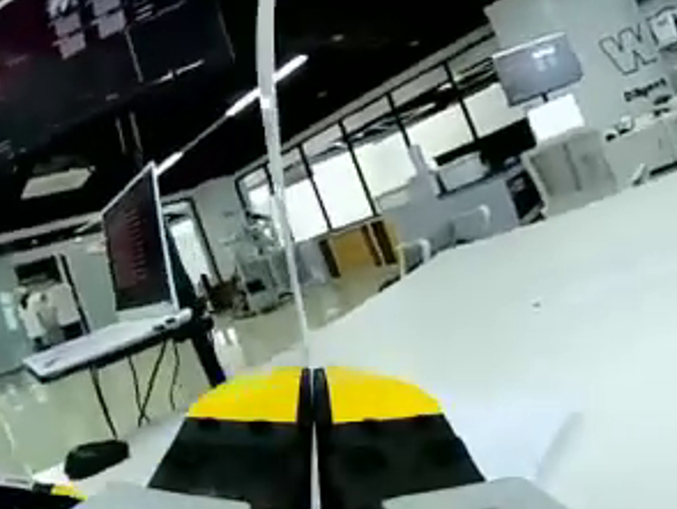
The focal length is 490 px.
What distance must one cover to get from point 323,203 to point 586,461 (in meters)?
5.457

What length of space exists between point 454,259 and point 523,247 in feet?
0.849

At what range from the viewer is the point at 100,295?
5534 mm

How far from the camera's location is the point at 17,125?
769mm

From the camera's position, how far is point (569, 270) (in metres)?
0.683

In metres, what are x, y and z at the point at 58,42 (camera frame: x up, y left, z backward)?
(0.374, 0.524, -0.730)

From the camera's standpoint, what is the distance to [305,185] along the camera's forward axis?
5735 mm

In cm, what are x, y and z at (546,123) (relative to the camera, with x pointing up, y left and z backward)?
(81.5, -139.6, -292.4)

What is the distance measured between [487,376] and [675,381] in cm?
21.3

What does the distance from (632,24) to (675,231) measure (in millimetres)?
4892

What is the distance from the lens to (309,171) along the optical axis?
5.644m

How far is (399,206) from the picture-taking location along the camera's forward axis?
3255 mm

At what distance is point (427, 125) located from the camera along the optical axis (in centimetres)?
536.3

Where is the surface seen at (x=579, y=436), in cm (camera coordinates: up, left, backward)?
(-13.6, -16.9, -29.9)

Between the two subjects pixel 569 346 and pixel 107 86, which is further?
pixel 107 86

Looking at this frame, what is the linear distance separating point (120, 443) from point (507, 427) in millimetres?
497

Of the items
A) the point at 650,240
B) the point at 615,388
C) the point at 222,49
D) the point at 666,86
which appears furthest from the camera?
the point at 666,86

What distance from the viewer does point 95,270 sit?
554.6 centimetres

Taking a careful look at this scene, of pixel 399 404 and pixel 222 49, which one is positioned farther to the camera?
pixel 222 49

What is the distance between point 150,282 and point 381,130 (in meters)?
4.935

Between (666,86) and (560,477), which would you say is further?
(666,86)

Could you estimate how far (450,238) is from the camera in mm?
3209

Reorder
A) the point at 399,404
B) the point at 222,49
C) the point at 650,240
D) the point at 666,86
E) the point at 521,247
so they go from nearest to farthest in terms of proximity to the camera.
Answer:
the point at 399,404 → the point at 650,240 → the point at 222,49 → the point at 521,247 → the point at 666,86
